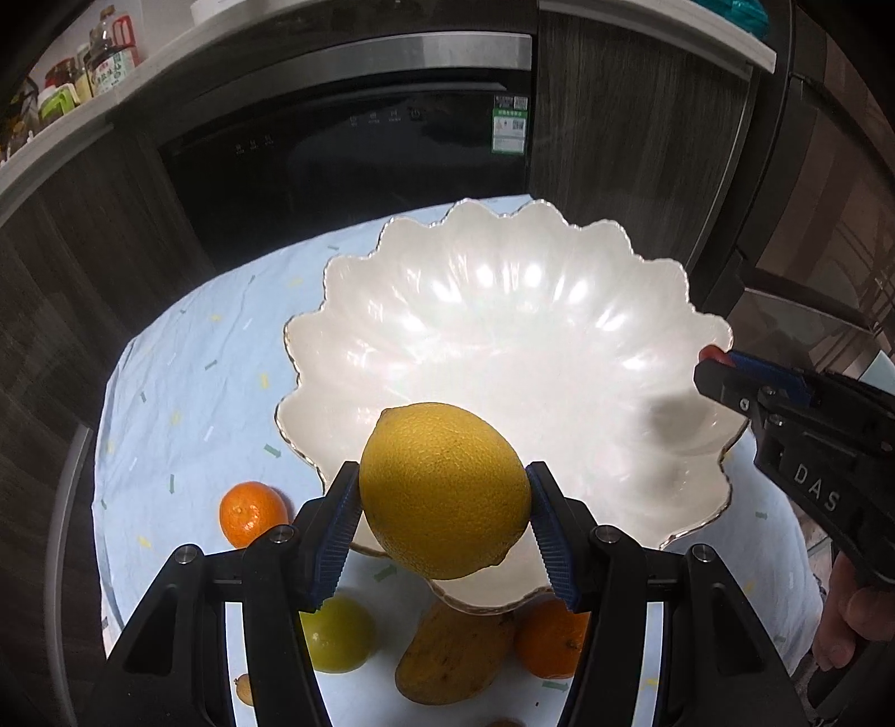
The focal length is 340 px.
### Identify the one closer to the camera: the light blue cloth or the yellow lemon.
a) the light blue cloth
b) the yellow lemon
b

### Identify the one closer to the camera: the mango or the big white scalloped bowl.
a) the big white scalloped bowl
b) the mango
b

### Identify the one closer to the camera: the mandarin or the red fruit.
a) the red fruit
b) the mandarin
a

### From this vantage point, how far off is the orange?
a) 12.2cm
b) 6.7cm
a

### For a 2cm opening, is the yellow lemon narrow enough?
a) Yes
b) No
b

